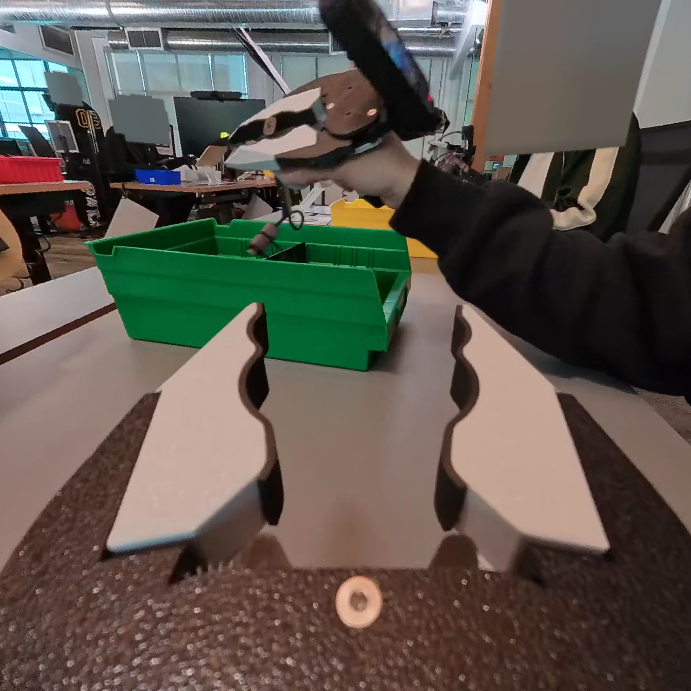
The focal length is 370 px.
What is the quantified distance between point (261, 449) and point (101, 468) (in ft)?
0.099

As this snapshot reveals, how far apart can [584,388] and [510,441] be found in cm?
32.3

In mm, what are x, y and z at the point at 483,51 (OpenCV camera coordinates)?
(1204, -2523, 3160)

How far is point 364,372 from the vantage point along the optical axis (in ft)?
1.168

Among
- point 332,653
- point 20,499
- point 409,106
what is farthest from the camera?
point 409,106

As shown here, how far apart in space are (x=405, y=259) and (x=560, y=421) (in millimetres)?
438

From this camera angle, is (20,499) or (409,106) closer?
(20,499)

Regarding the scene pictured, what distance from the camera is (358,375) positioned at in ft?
1.150

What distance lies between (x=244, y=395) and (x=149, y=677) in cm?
5.4

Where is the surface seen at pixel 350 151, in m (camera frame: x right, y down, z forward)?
(0.006, -0.163, 0.315)

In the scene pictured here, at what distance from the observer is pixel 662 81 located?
9.557 ft

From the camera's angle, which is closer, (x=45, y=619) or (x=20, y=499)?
(x=45, y=619)

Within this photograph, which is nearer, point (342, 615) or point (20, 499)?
point (342, 615)

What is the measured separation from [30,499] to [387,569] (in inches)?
10.04

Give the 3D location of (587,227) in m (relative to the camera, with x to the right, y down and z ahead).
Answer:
(0.620, -0.299, 0.921)

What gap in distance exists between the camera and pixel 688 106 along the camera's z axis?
2.923 m

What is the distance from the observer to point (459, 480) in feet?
0.228

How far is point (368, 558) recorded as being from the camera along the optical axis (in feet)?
0.616

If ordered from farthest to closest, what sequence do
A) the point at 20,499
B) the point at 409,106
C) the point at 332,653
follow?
the point at 409,106 → the point at 20,499 → the point at 332,653

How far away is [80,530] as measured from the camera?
2.53 inches

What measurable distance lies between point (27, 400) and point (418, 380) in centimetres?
32.2

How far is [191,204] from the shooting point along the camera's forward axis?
11.183 feet

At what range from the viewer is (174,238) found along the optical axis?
0.478 metres
